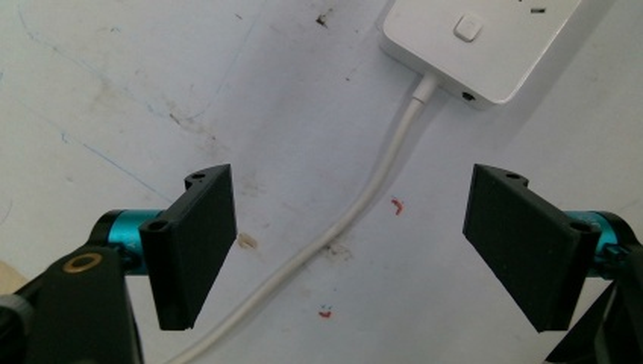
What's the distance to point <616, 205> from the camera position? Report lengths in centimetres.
Approximately 20.9 centimetres.

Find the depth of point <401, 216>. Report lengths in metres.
Approximately 0.227 metres.

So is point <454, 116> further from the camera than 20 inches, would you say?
No.

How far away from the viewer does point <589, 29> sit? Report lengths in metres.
Approximately 0.202 metres.

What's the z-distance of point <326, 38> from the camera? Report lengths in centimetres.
Approximately 22.2 centimetres.

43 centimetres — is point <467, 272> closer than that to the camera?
Yes.

